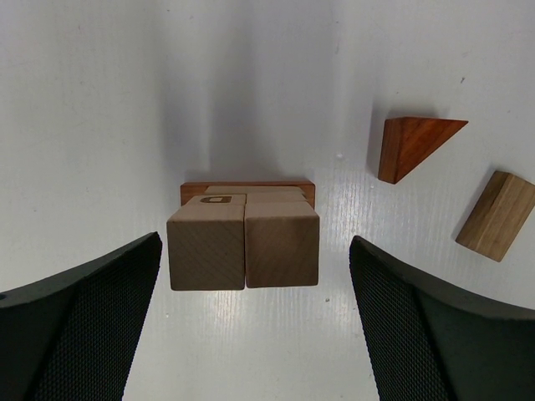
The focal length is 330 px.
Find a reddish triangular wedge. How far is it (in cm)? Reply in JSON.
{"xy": [411, 138], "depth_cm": 20.0}
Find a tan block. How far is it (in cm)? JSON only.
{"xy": [281, 230], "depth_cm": 12.8}
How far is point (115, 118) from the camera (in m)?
0.217
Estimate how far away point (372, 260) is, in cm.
11.6
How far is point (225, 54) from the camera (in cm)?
21.2
